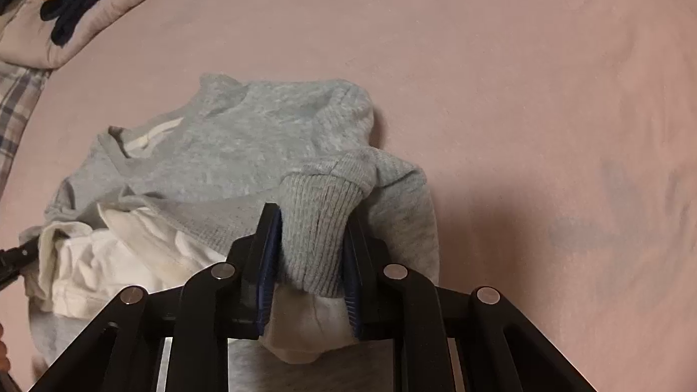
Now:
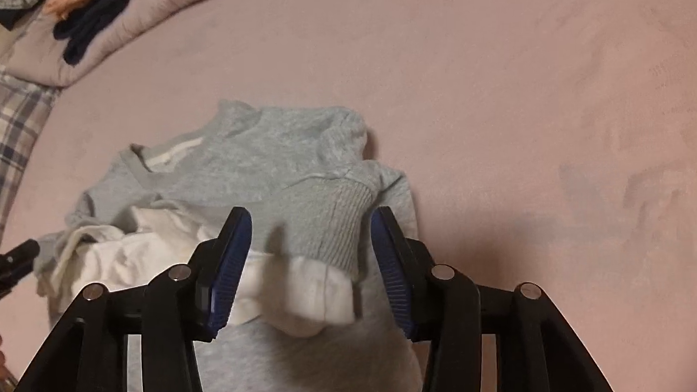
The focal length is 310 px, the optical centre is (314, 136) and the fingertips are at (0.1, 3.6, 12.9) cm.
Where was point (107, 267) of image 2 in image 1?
[74, 266]
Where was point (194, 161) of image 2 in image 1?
[173, 145]
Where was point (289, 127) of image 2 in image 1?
[279, 104]
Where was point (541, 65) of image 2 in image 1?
[573, 43]
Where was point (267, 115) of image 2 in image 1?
[254, 90]
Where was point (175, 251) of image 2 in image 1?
[140, 256]
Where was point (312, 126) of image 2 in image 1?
[307, 102]
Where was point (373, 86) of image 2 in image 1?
[381, 58]
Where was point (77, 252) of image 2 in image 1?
[56, 247]
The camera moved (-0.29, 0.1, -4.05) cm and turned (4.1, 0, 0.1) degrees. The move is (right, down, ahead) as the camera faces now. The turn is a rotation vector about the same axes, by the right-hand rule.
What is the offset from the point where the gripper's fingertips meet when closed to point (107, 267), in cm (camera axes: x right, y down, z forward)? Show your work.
In image 1: (74, 266)
Lens distortion: too large to triangulate
Depth ≈ 16.7 cm
Right of the camera ≈ -14.6 cm
Down from the camera ≈ 9.2 cm
From the fingertips = (right, down, depth) - fingertips = (-14.6, 9.2, 16.7) - (0.1, 3.6, 12.9) = (-14.7, 5.6, 3.8) cm
Would closing now pinch that exact spot? no
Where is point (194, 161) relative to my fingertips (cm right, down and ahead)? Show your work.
In image 1: (173, 145)
Lens distortion: too large to triangulate
Depth ≈ 27.6 cm
Right of the camera ≈ -11.3 cm
Down from the camera ≈ 2.4 cm
From the fingertips = (right, down, depth) - fingertips = (-11.3, 2.4, 27.6) - (0.1, 3.6, 12.9) = (-11.4, -1.2, 14.7) cm
Would closing now pinch that exact spot? no
